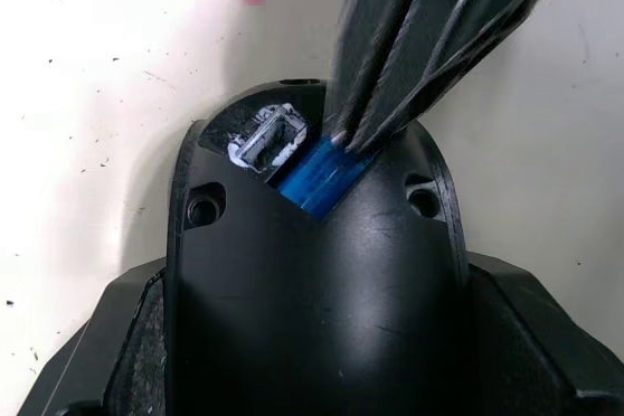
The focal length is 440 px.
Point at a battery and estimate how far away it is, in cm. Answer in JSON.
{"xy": [321, 173], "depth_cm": 8.2}
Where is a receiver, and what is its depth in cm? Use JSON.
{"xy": [268, 139], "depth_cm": 8.6}
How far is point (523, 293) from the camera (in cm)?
7.2
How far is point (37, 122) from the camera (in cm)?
11.5
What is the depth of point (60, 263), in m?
0.106
